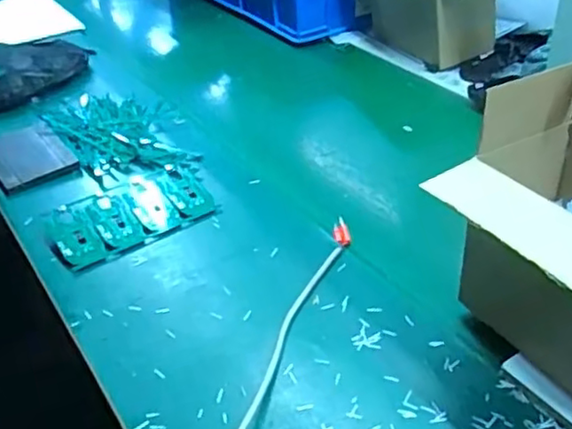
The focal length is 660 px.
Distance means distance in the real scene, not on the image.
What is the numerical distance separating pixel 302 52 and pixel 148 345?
30.95 inches

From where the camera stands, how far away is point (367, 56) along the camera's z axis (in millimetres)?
1222

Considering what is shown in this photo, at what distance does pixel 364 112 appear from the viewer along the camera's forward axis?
110.8 cm

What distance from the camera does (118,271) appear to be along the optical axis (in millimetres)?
747

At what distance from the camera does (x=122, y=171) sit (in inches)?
35.79

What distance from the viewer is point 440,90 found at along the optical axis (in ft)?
3.51

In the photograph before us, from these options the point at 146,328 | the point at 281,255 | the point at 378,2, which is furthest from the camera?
the point at 378,2

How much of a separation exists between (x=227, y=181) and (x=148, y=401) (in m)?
0.35

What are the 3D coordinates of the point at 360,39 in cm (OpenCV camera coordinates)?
(14.2, -33.5, 124.8)

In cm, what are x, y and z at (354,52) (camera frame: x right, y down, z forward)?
(13.0, -30.7, 124.0)

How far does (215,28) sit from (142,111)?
0.39m

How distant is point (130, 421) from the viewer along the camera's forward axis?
0.58 m

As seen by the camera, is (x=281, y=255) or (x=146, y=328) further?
(x=281, y=255)

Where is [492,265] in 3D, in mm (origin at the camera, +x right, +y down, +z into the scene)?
(195, 48, 610)

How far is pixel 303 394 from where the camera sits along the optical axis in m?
0.59

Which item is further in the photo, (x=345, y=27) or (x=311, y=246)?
(x=345, y=27)

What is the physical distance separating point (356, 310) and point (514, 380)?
168 millimetres

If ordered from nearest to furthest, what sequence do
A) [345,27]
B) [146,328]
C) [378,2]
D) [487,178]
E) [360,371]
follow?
1. [487,178]
2. [360,371]
3. [146,328]
4. [378,2]
5. [345,27]

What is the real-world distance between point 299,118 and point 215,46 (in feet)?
0.91

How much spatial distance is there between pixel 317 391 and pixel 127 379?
175mm

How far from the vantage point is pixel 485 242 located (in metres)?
0.61

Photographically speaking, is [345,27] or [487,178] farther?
[345,27]

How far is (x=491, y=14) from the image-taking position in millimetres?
1061
